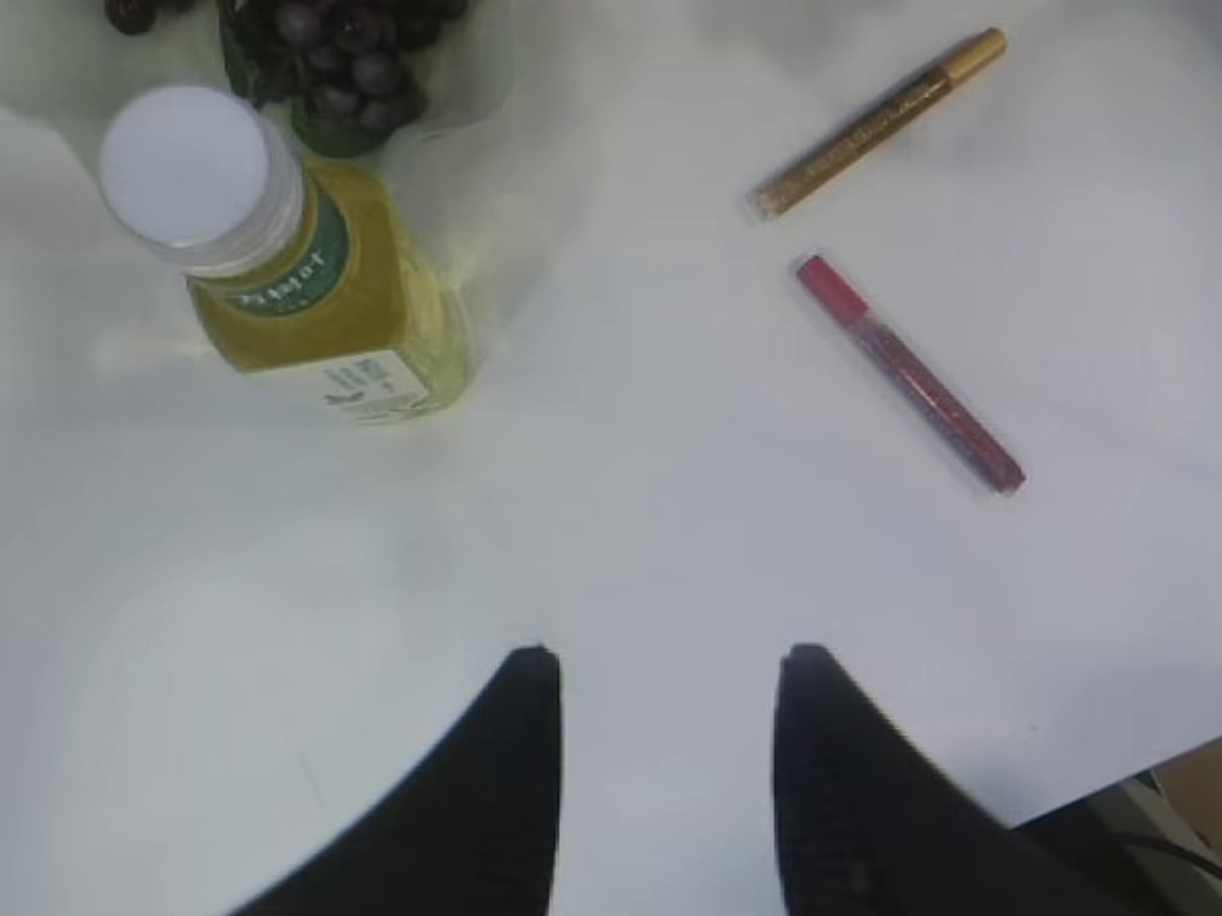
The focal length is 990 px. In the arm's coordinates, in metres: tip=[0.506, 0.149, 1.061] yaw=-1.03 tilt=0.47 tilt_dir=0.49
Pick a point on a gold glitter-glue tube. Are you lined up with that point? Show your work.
Gold glitter-glue tube: pixel (947, 71)
Going straight down, the gripper lands at: (636, 599)
Offset right in the image ≈ 0.131 m
Offset up in the image ≈ 0.227 m
Image right, in the arm's axes = (cos(yaw), sin(yaw)) = (cos(-1.03), sin(-1.03)) = (0.515, -0.857)
Image up, in the arm's axes = (-sin(yaw), cos(yaw)) = (0.857, 0.515)
Move = offset right × image right + offset up × image up = 0.131 × (0.515, -0.857) + 0.227 × (0.857, 0.515) = (0.262, 0.005) m
Target = tip + move = (0.506, 0.149) + (0.262, 0.005) = (0.768, 0.154) m
Distance to move = √(0.262² + 0.005²) = 0.262 m
Lined up (within 0.02 m)? 0.262 ≥ 0.02, so no
